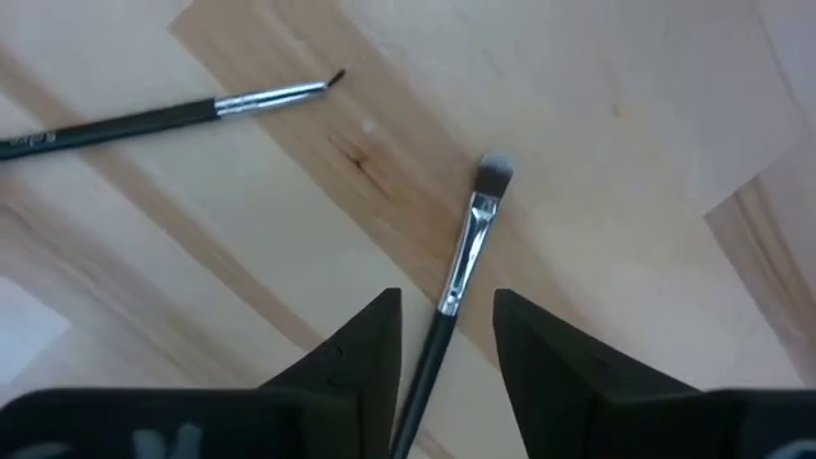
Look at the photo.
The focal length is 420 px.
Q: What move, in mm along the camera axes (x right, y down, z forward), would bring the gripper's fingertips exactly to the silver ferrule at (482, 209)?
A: (11, -25, 16)
